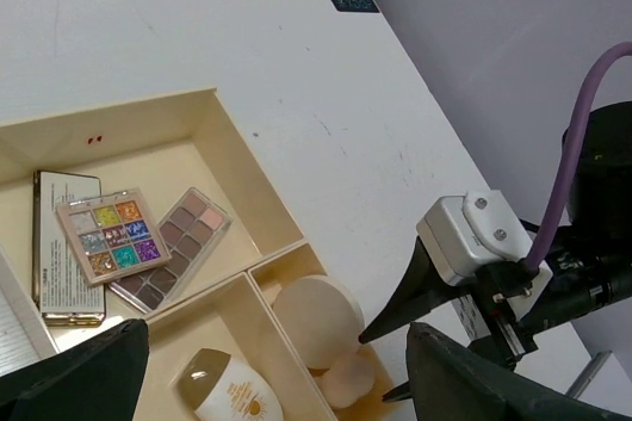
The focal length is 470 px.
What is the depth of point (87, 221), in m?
0.377
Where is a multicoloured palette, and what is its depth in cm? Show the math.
Location: (116, 242)
Endpoints: (98, 197), (129, 275)
Size in pixels = sqrt((129 - 98)**2 + (275 - 197)**2) = 84 px
Real size ~ 7.1 cm
Distance from the camera = focal length * real size / size in pixels = 470 * 7.1 / 84 = 39.7 cm
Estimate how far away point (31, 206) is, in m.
0.376
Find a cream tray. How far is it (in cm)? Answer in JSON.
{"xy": [163, 144], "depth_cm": 46.2}
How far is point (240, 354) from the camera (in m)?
0.421
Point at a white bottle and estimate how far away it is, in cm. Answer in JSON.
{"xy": [230, 397], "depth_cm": 37.6}
